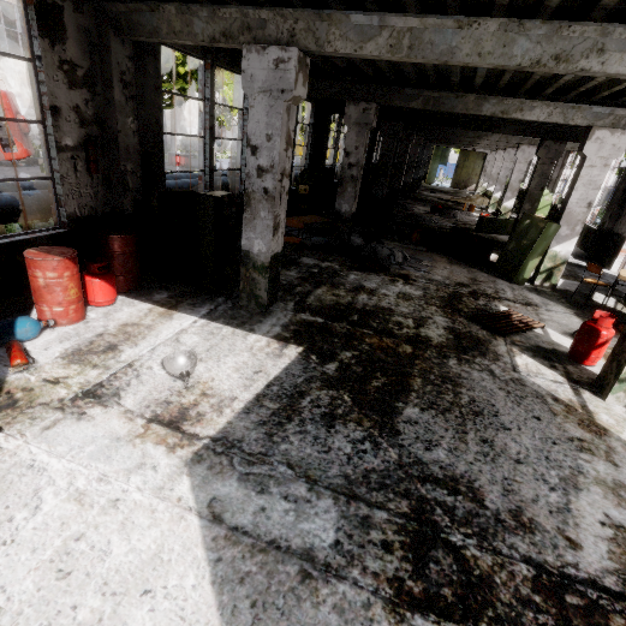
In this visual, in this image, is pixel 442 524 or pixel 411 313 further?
pixel 411 313

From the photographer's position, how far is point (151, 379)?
15.3 feet

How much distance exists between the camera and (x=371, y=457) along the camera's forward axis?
3964 mm

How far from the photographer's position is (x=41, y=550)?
2628 mm

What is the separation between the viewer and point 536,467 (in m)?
4.16

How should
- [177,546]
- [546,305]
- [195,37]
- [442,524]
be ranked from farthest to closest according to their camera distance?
[546,305]
[195,37]
[442,524]
[177,546]

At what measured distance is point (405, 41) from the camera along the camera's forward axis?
200 inches

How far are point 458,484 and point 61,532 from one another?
350 centimetres

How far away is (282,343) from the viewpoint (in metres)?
5.98

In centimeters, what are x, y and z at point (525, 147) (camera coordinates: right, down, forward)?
(1062, -821, 2009)

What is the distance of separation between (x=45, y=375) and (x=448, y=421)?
4906 mm

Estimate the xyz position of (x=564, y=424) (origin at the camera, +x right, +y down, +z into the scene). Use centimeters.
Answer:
(324, 146, 499)

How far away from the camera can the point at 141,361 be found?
197 inches

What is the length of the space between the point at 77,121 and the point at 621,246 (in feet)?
54.1

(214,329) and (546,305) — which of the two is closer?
(214,329)

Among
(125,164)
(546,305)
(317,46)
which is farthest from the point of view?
(546,305)

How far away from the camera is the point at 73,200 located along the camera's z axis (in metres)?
6.46

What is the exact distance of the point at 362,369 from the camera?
18.3 ft

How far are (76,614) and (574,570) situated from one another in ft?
12.3

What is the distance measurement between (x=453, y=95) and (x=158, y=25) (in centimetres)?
725

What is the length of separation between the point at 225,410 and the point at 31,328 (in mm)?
2967

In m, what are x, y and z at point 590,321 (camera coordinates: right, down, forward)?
(4.70, 0.17, 6.65)

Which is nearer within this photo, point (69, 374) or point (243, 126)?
point (69, 374)
